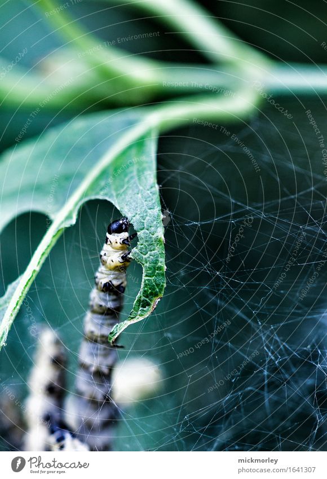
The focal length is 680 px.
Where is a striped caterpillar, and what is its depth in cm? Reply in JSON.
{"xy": [94, 367], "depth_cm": 5.1}
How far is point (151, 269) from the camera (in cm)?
4.4
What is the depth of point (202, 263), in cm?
5.3
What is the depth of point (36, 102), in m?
0.05
